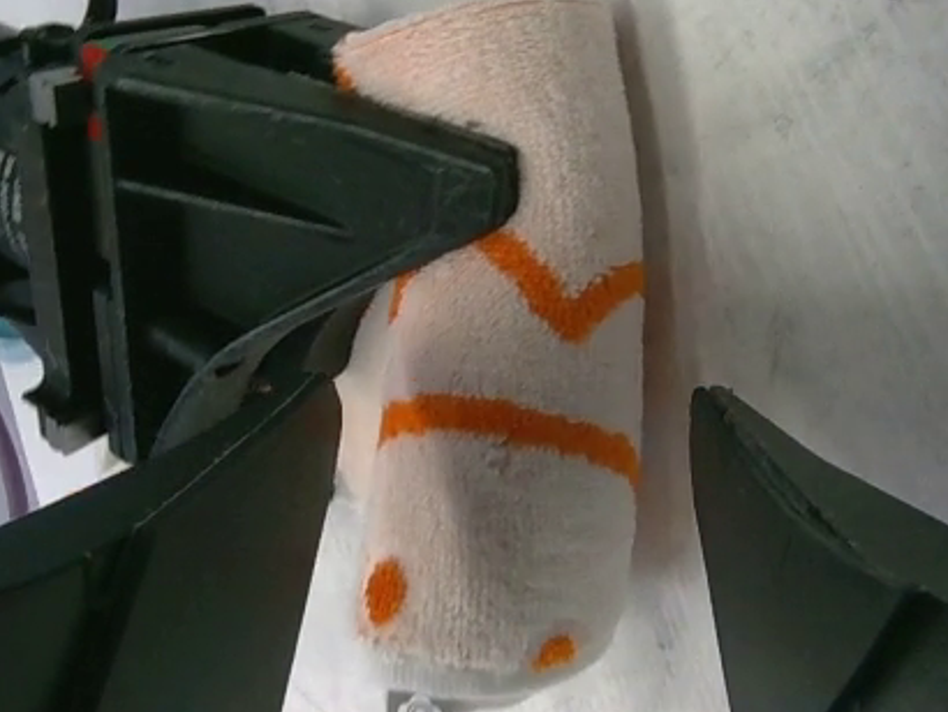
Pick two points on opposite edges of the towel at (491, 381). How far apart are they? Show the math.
Real size ≈ 12.0 cm
Opposite edges: (488, 3), (494, 701)
Size in pixels = √((494 − 488)² + (701 − 3)²) = 698 px
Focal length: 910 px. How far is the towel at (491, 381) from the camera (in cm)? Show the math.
Distance = focal length × real size / size in pixels = 910 × 12.0 / 698 = 15.6 cm
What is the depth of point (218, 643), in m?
0.099
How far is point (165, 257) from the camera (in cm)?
19.0
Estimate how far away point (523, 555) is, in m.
0.156
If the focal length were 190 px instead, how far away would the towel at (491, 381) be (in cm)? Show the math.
Distance = focal length × real size / size in pixels = 190 × 12.0 / 698 = 3.3 cm
